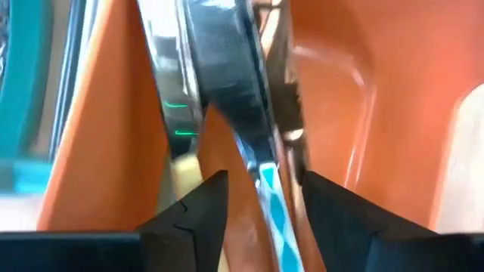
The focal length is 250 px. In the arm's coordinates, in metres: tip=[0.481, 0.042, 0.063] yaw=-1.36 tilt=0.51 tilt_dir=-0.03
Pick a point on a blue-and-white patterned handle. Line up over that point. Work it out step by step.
Blue-and-white patterned handle: at (274, 208)
Going straight down, the gripper lands at: (266, 180)
Offset right in the picture ≈ 0.001 m
Offset up in the picture ≈ -0.011 m
Picture right, in the arm's axes = (cos(yaw), sin(yaw)) = (cos(-1.36), sin(-1.36)) = (0.209, -0.978)
Picture up, in the arm's axes = (-sin(yaw), cos(yaw)) = (0.978, 0.209)
Move = offset right × picture right + offset up × picture up = 0.001 × (0.209, -0.978) + (-0.011) × (0.978, 0.209) = (-0.011, -0.003) m
New position = tip + move = (0.481, 0.042) + (-0.011, -0.003) = (0.470, 0.039) m
Distance to move = √((-0.011)² + (-0.003)²) = 0.011 m
Lined up before moving (within 0.02 m)? 0.011 < 0.02, so yes
